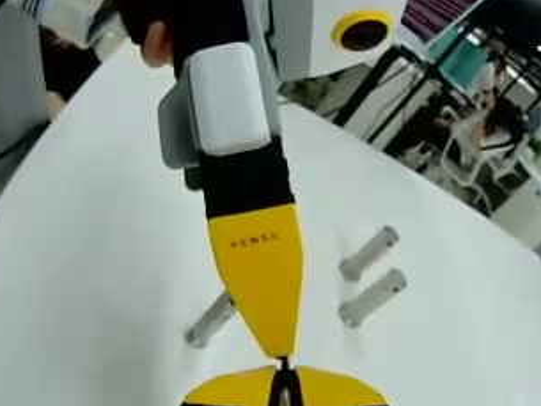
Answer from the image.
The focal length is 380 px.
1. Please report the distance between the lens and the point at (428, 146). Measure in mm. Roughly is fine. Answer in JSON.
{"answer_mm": 2328}
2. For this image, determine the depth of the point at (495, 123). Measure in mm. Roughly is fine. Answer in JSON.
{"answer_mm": 1982}
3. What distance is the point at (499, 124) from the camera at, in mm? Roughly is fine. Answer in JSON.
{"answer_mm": 1969}
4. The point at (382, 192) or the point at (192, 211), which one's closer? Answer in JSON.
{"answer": "point at (192, 211)"}
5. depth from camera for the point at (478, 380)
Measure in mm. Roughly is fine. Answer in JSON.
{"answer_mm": 356}
